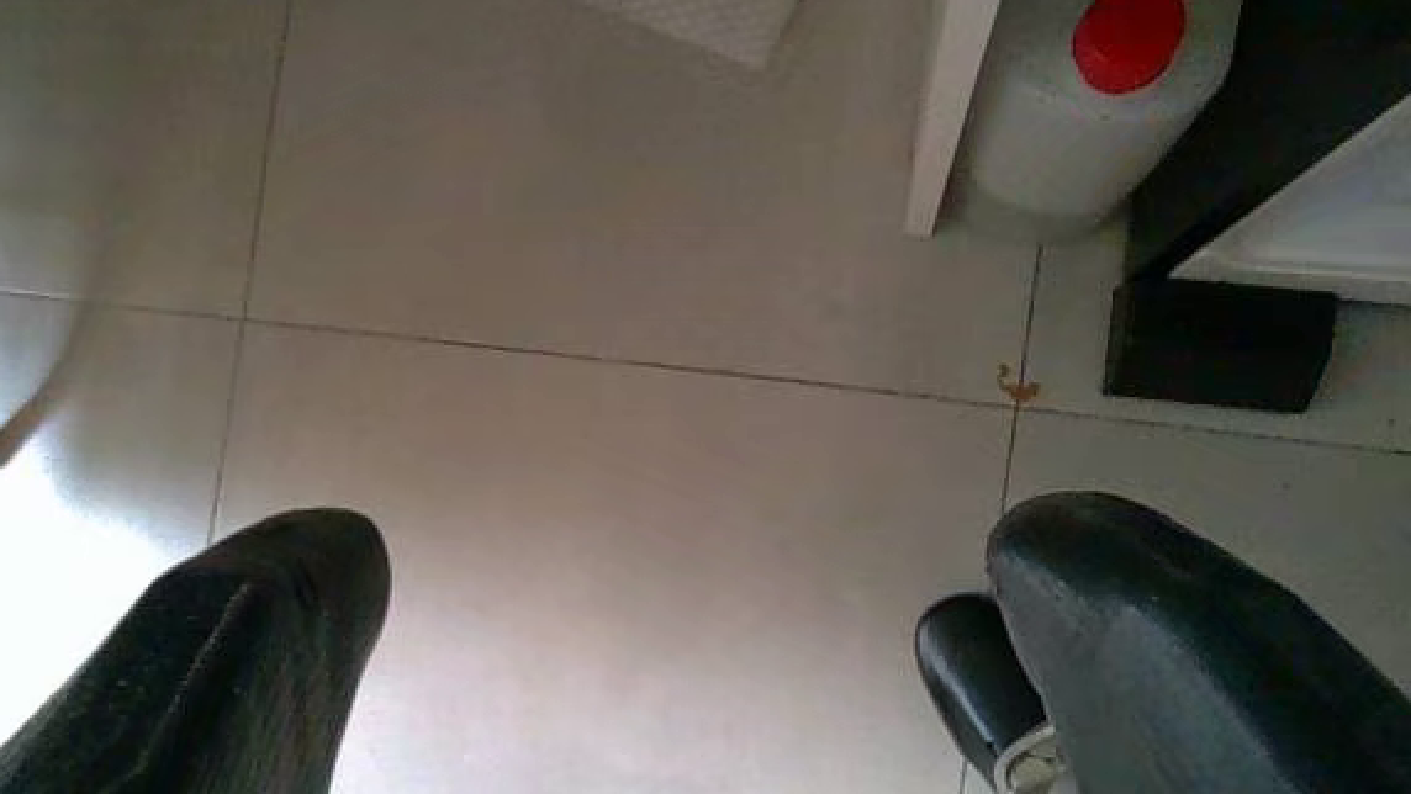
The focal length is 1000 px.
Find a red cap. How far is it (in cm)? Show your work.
Pixel: (1118, 60)
Edge pixels: (1085, 13), (1176, 58)
Span in the image = √((1176 - 1085)² + (58 - 13)²) = 102 px
True span ≈ 4.2 cm
Depth = focal length · true span / span in the image = 1000 · 4.2 / 102 = 41.2 cm
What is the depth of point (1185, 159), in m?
0.488
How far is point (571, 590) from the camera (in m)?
0.653
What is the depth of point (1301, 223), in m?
0.504
